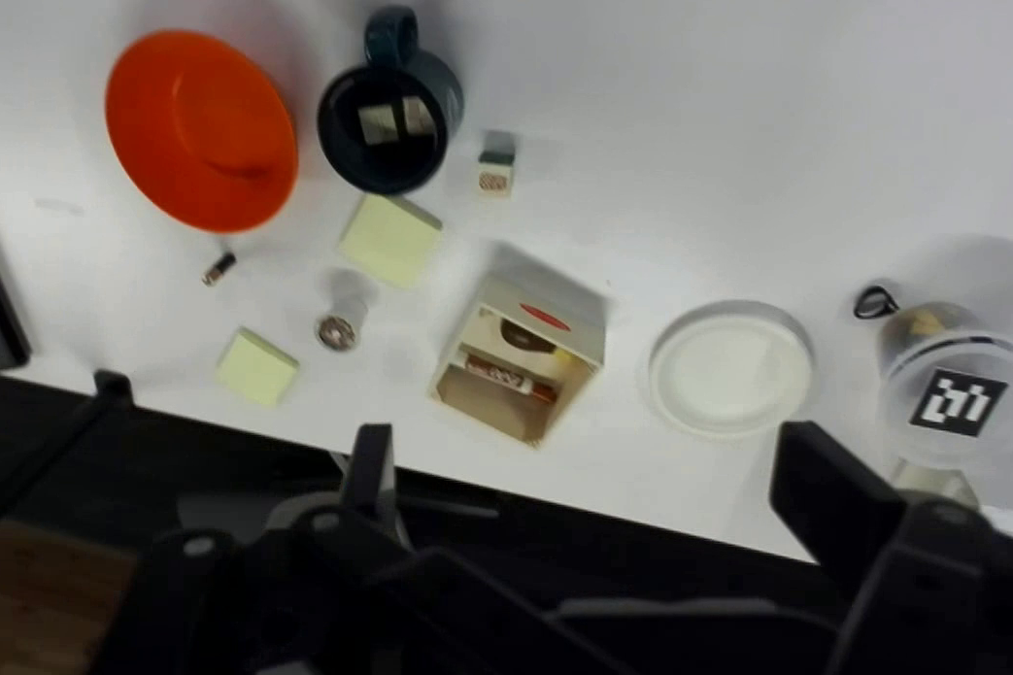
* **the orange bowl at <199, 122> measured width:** 15.4 cm
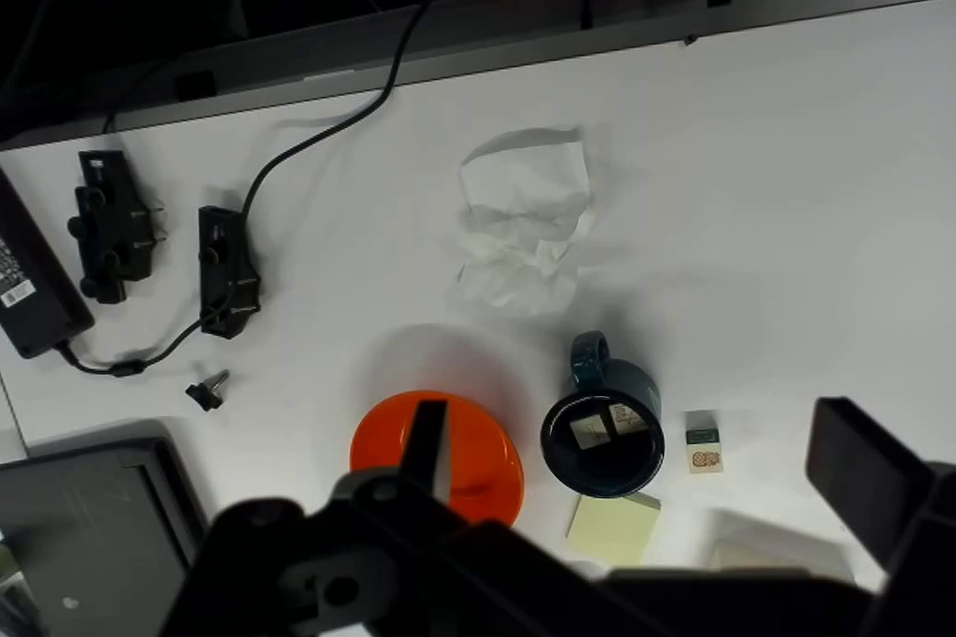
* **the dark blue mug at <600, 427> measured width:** 9.0 cm
